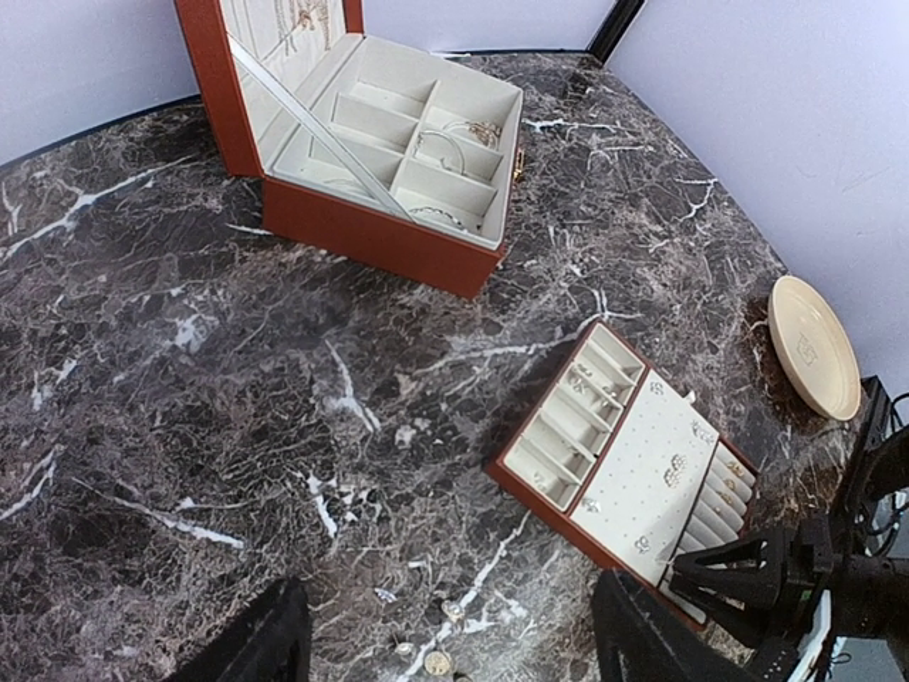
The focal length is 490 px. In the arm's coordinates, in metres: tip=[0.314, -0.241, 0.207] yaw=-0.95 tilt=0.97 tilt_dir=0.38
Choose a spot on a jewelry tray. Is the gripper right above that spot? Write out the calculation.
Jewelry tray: pixel (614, 461)
Where the gripper would land: (345, 593)
Gap right in the image ≈ 0.178 m
Gap up in the image ≈ 0.085 m
Image right, in the arm's axes = (cos(yaw), sin(yaw)) = (cos(-0.95), sin(-0.95)) = (0.582, -0.813)
Image up, in the arm's axes = (-sin(yaw), cos(yaw)) = (0.813, 0.582)
Move = gap right × image right + gap up × image up = 0.178 × (0.582, -0.813) + 0.085 × (0.813, 0.582) = (0.173, -0.095) m
Target = tip + move = (0.314, -0.241) + (0.173, -0.095) = (0.487, -0.336) m
Distance to move = √(0.173² + (-0.095)²) = 0.197 m
Lined up (within 0.02 m)? 0.197 ≥ 0.02, so no
